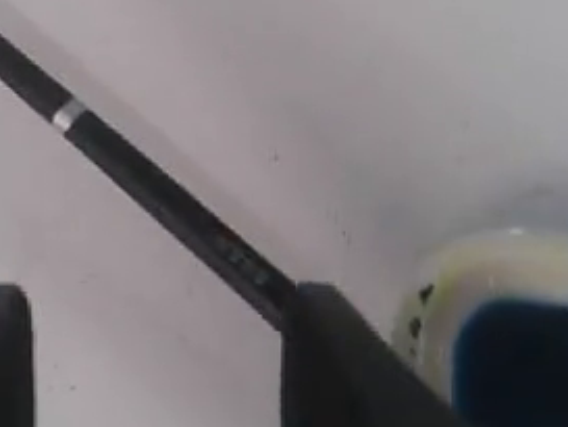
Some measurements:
1. Tell me the distance from the viewpoint to the spot at pixel (519, 134). Report lengths in inches.
11.6 inches
2. distance from camera to the spot at pixel (350, 180)? Report lengths in inches.
11.4 inches
3. Under 5 inches from the camera, the spot at pixel (3, 250)?
nope
4. Does the spot at pixel (546, 403) lie beyond 5 inches of the camera?
yep
5. What is the Euclidean distance between the spot at pixel (350, 180) and the spot at pixel (3, 250)? Report lengths in inches.
3.9 inches
6. Depth estimate for the spot at pixel (375, 113), please. Report lengths in inches.
11.7 inches
7. The spot at pixel (352, 273): less than 5.3 inches from camera?
nope
8. Tell me the distance between the spot at pixel (375, 113) and the spot at pixel (548, 390). Report lengths in inches.
3.3 inches
